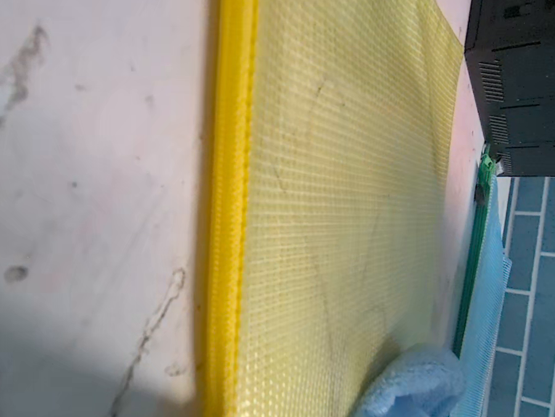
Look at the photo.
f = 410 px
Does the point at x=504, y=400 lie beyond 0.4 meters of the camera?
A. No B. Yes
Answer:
B. Yes
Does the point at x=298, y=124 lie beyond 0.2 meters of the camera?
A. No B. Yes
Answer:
A. No
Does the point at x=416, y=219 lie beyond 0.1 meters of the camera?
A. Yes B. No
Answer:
A. Yes
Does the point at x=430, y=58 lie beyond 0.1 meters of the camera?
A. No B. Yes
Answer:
B. Yes
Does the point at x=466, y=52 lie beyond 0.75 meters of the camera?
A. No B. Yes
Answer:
A. No
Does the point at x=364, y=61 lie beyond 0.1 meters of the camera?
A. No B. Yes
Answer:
B. Yes
